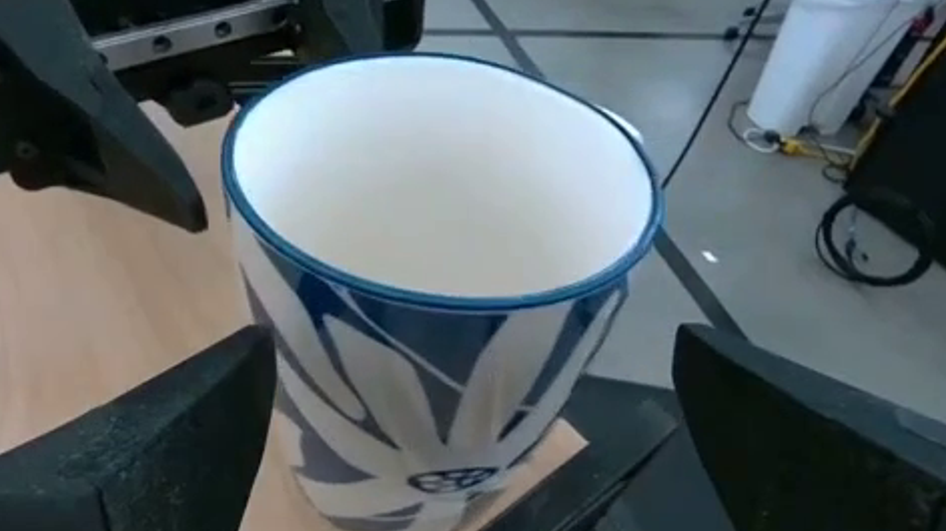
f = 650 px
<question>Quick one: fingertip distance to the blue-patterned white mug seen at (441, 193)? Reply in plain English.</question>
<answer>The blue-patterned white mug seen at (441, 193) sits 3.5 cm from the gripper's fingertips.</answer>
